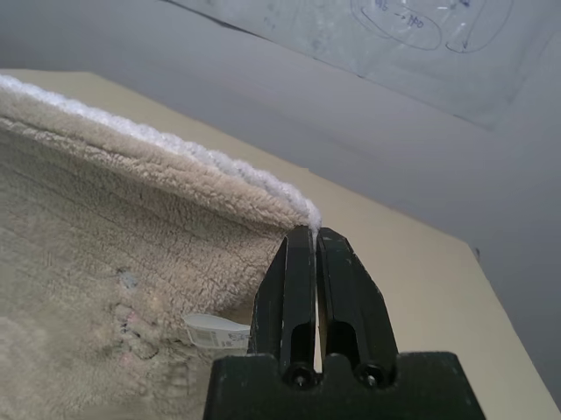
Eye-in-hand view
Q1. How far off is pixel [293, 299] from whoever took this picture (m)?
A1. 0.091 meters or so.

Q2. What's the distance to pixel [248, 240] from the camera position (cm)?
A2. Roughly 14.9 centimeters from the viewpoint.

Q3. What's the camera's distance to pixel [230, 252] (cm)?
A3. About 15.4 centimeters.

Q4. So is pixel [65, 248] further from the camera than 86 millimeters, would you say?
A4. Yes

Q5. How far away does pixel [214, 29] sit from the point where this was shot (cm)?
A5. It's 111.8 centimeters away.

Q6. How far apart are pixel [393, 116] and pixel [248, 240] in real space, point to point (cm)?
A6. It comes to 102.9 centimeters.

